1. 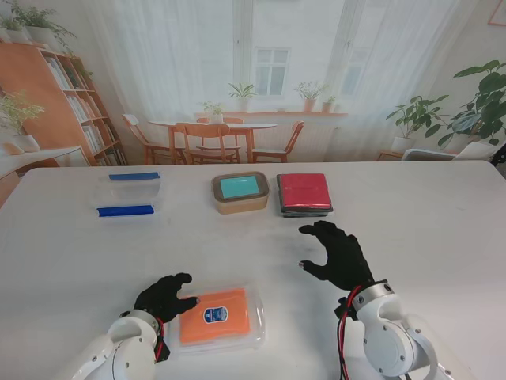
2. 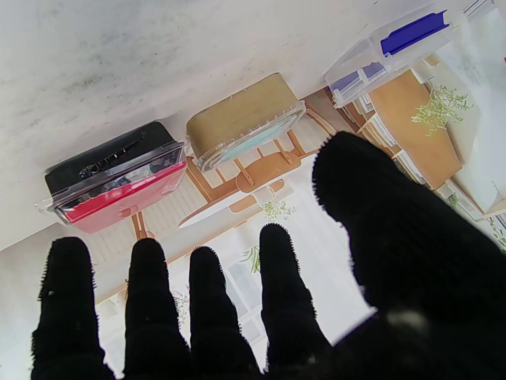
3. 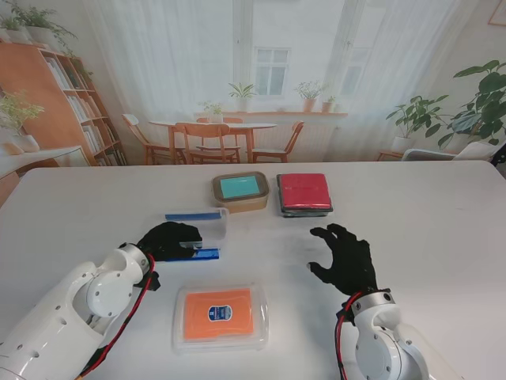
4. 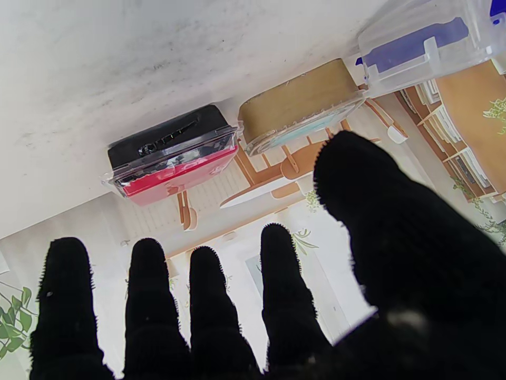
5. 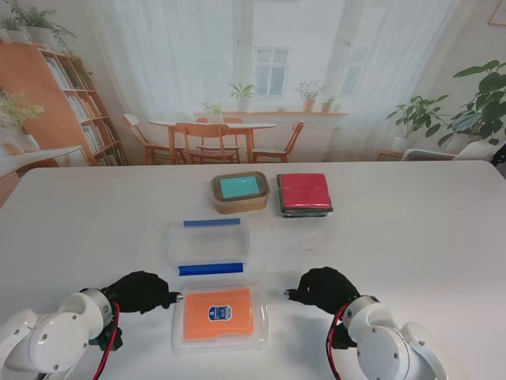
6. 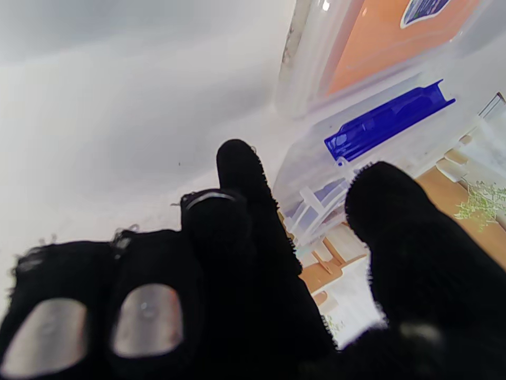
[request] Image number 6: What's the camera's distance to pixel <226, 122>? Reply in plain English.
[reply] Approximately 19.1 centimeters.
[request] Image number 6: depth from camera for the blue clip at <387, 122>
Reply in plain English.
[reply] Looks like 27.9 centimeters.
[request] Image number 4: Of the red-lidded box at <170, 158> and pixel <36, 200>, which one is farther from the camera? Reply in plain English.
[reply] Looks like pixel <36, 200>.
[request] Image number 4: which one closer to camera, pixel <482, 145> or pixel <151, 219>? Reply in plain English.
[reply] pixel <151, 219>
